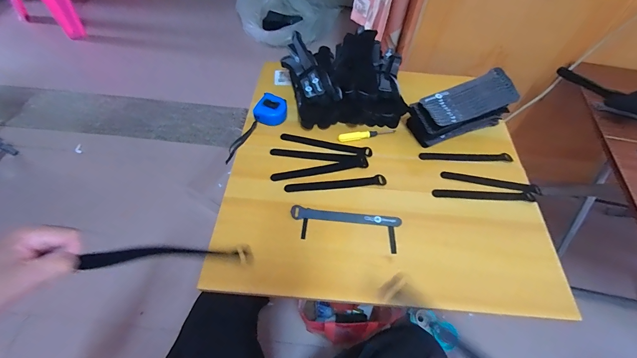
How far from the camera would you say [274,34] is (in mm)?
1634

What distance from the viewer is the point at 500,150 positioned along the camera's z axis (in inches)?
25.63

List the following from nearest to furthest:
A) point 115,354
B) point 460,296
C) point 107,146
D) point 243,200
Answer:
point 460,296, point 243,200, point 115,354, point 107,146

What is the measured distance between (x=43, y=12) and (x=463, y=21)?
2.287 metres

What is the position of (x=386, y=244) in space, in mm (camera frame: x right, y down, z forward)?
(118, 114, 518)

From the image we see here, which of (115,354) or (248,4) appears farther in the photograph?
(248,4)

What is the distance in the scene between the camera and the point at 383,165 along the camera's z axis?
0.610m

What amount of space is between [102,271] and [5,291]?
0.776 meters

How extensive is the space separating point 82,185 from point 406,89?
1387 millimetres

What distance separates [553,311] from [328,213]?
0.383m

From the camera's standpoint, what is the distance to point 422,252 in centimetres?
51.5

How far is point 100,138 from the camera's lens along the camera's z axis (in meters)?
1.275

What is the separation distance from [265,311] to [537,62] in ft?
3.452

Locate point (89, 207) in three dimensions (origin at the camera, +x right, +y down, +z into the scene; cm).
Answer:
(-100.5, 12.8, 131.5)

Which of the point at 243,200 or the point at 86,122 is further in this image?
the point at 86,122

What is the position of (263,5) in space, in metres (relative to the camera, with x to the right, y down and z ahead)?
(-0.318, -1.001, 1.720)

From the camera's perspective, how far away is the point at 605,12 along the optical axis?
69.0 cm

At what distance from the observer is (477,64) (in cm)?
83.9

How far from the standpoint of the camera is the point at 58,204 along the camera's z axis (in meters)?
1.255

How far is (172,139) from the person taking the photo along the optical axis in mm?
1283

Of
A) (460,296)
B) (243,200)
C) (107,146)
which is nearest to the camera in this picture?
(460,296)

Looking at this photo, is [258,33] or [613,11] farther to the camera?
[258,33]

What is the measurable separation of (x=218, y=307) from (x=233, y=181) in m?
0.242
